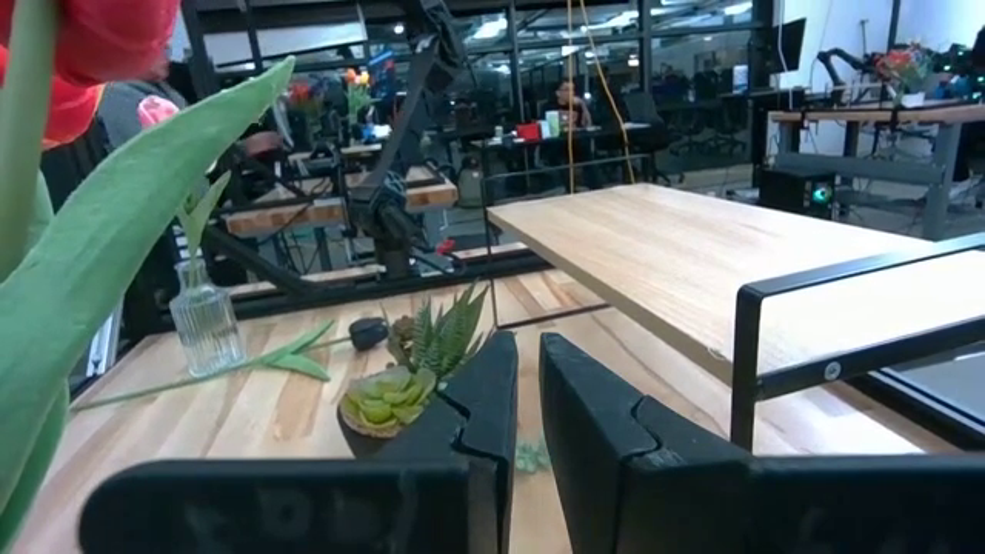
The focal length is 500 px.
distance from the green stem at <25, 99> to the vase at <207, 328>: 562 millimetres.
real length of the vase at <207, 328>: 130 millimetres.
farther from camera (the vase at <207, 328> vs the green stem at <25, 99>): The vase.
